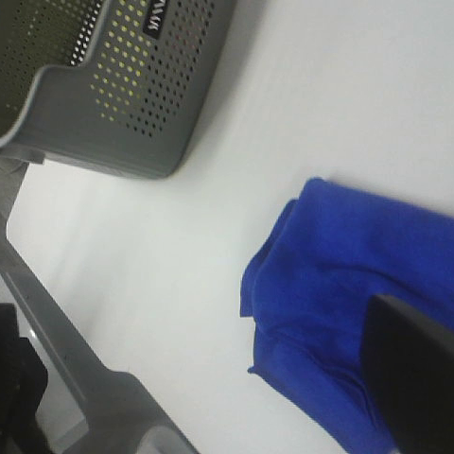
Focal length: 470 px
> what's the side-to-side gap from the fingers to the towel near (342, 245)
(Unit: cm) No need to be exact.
11 cm right, approximately.
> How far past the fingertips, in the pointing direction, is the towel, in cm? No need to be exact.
Roughly 19 cm.
